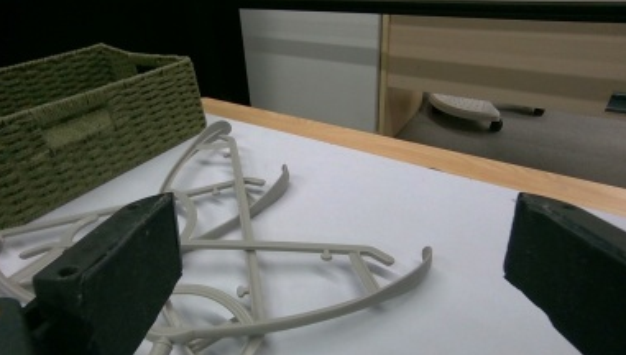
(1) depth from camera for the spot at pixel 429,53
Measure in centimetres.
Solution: Depth: 137.8 cm.
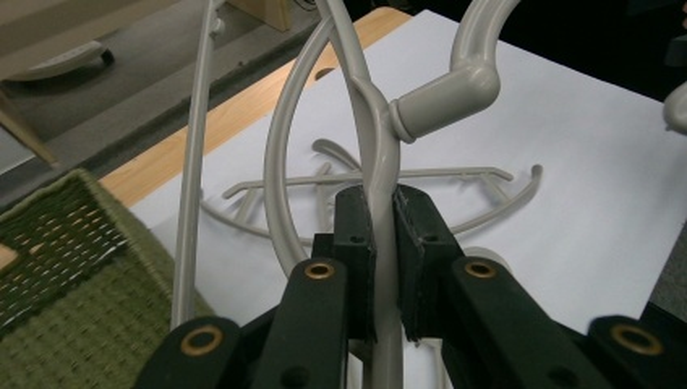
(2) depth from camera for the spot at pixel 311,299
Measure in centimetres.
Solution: Depth: 6.3 cm.
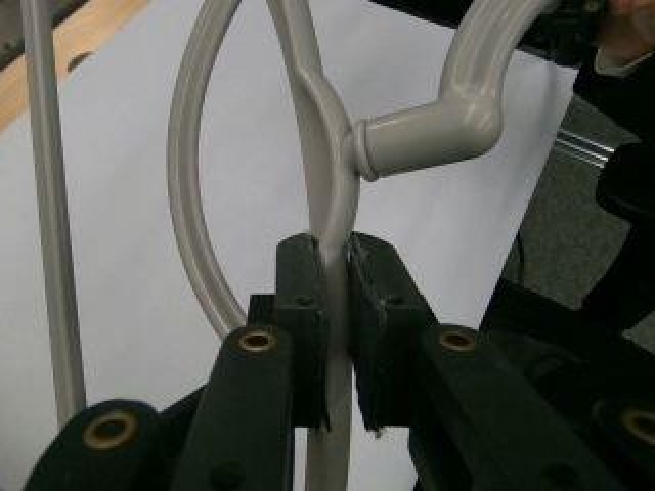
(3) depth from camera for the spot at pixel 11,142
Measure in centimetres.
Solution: Depth: 41.4 cm.
